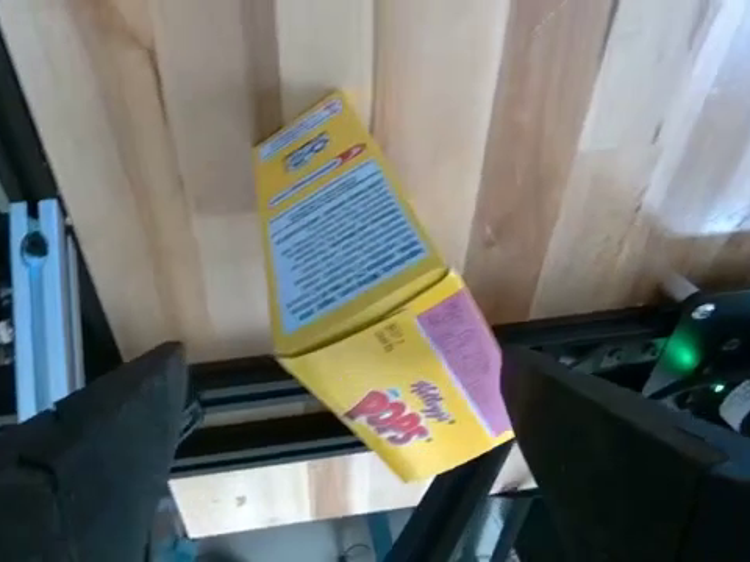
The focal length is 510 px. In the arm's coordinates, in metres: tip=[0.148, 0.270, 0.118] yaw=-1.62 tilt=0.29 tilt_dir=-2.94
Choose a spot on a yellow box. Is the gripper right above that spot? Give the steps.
Yellow box: at (372, 313)
Spot straight below the gripper: (347, 361)
Error right in the picture ≈ 0.005 m
Error up in the picture ≈ 0.011 m
Picture right, in the arm's axes = (cos(yaw), sin(yaw)) = (cos(-1.62), sin(-1.62)) = (-0.049, -0.999)
Picture up, in the arm's axes = (-sin(yaw), cos(yaw)) = (0.999, -0.049)
Move = error right · picture right + error up · picture up = 0.005 · (-0.049, -0.999) + 0.011 · (0.999, -0.049) = (0.011, -0.006) m
Goal = tip + move = (0.148, 0.270) + (0.011, -0.006) = (0.159, 0.264) m
Distance to move = √(0.011² + (-0.006)²) = 0.013 m
Lined up (within 0.02 m)? 0.013 < 0.02, so yes
